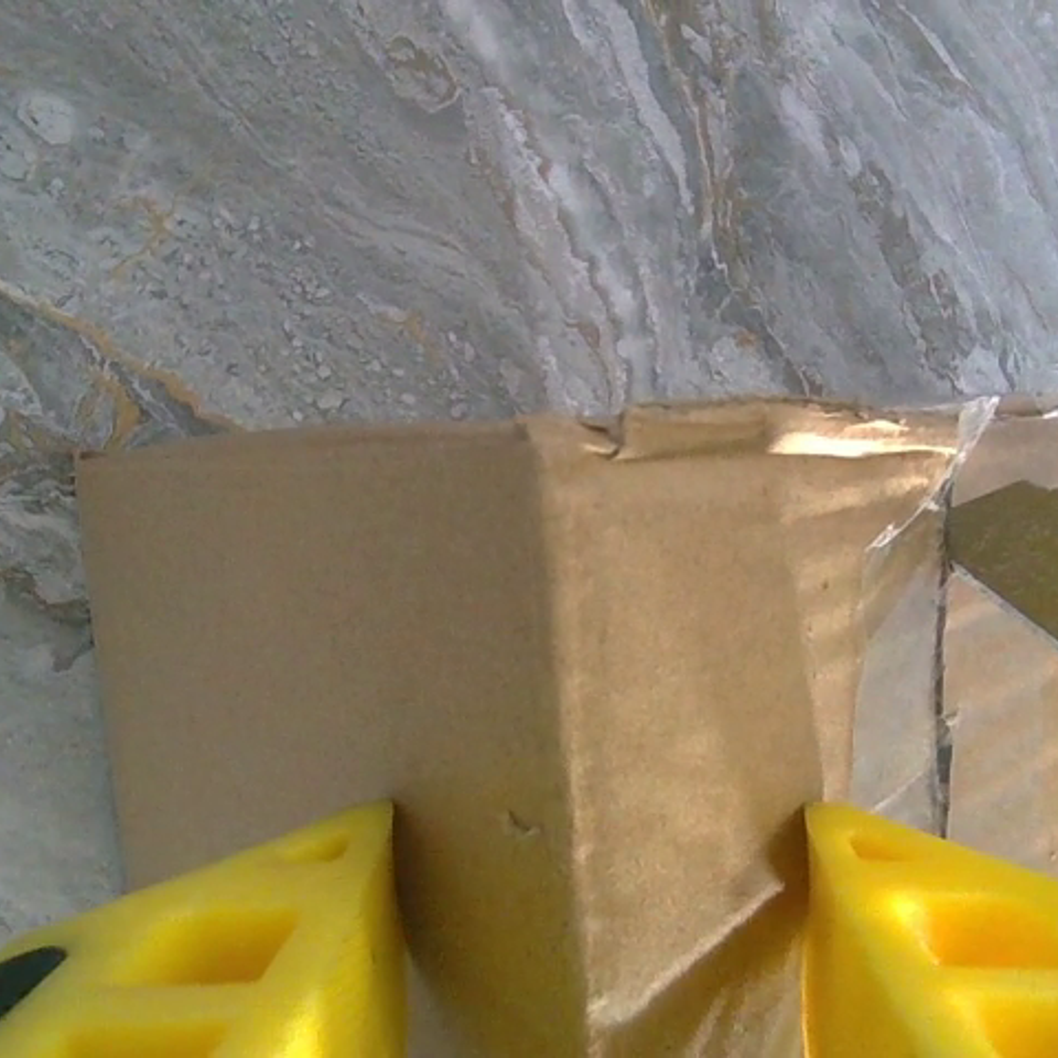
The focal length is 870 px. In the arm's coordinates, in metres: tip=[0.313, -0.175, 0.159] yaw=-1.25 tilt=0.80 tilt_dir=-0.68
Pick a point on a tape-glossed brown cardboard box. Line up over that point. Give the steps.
Tape-glossed brown cardboard box: pixel (602, 644)
Spot straight below the gripper: (593, 855)
Error right in the picture ≈ -0.012 m
Error up in the picture ≈ 0.026 m
Picture right, in the arm's axes = (cos(yaw), sin(yaw)) = (cos(-1.25), sin(-1.25)) = (0.315, -0.949)
Picture up, in the arm's axes = (-sin(yaw), cos(yaw)) = (0.949, 0.315)
Move = error right × picture right + error up × picture up = -0.012 × (0.315, -0.949) + 0.026 × (0.949, 0.315) = (0.021, 0.020) m
Target = tip + move = (0.313, -0.175) + (0.021, 0.020) = (0.334, -0.155) m
Length of the move = √(0.021² + 0.020²) = 0.029 m
Already lined up (within 0.02 m)? 0.029 ≥ 0.02, so no
